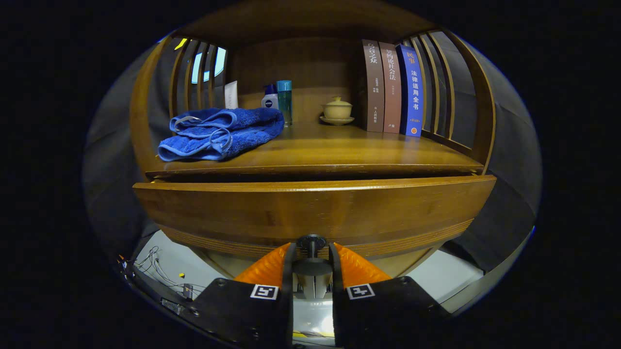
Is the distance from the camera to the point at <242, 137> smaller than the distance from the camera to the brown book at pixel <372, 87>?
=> yes
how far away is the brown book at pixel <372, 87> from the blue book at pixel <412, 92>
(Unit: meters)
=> roughly 0.086 m
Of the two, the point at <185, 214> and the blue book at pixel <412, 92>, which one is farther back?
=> The blue book at pixel <412, 92> is the farther one.
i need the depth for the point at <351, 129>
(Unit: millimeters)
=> It's 308 mm away.
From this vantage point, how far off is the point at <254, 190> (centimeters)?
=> It's roughly 10.9 cm from the lens.
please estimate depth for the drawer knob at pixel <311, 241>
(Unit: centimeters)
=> Approximately 12.7 cm.
